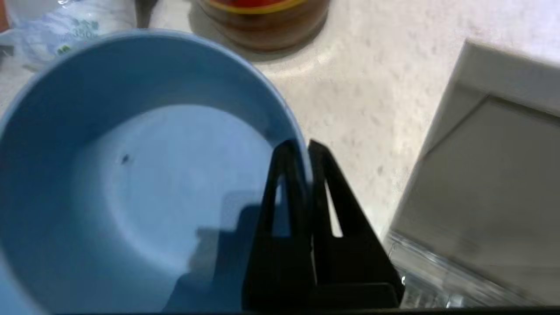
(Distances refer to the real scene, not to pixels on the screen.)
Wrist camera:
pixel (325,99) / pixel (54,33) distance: 16.9 centimetres
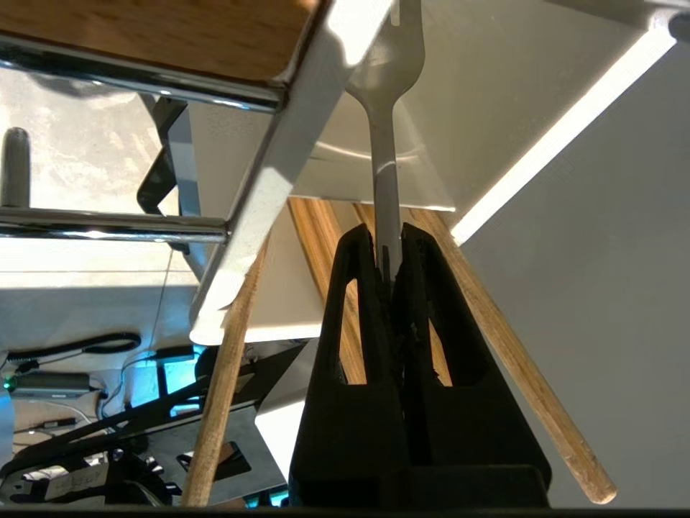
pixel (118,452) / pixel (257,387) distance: 13.1 centimetres
